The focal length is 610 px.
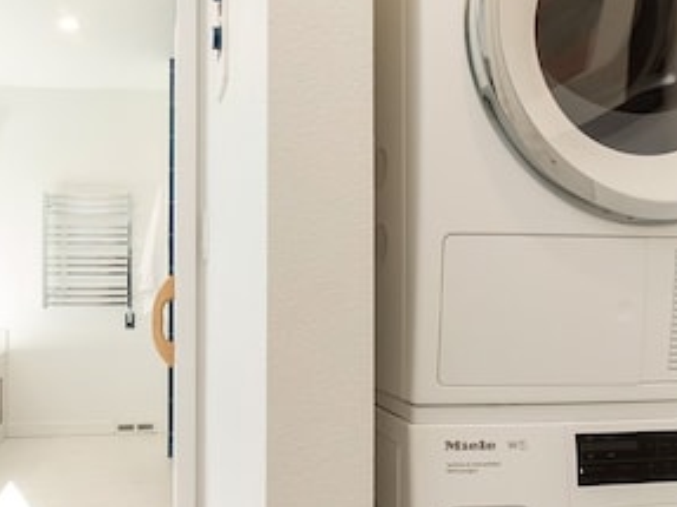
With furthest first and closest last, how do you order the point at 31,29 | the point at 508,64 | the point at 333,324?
1. the point at 31,29
2. the point at 508,64
3. the point at 333,324

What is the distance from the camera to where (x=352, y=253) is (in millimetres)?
672

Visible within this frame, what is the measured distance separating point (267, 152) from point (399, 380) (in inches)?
15.4

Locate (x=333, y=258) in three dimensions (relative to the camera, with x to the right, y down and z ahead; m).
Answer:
(-0.01, 0.00, 0.66)

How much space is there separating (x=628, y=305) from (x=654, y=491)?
26 cm

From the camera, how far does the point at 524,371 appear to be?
0.88m

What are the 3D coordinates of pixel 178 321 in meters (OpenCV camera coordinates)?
(-0.41, 0.17, 1.46)

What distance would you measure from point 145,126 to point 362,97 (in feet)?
12.5

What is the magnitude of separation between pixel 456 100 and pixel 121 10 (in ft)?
8.67

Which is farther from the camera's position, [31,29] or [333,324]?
[31,29]

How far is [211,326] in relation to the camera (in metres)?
1.29

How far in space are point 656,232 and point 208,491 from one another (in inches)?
39.1

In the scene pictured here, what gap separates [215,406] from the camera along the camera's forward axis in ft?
3.94

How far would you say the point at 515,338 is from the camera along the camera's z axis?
2.86 feet

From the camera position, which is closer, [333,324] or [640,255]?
[333,324]

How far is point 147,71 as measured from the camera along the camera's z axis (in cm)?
381

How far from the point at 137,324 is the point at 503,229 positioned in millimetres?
3601

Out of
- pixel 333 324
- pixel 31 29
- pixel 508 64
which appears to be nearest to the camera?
pixel 333 324

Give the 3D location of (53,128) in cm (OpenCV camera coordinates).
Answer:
(-203, -89, 398)

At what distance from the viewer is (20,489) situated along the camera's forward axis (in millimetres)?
2830

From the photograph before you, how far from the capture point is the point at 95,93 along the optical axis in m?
4.05

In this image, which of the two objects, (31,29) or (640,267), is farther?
(31,29)

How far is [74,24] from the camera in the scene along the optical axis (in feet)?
9.98
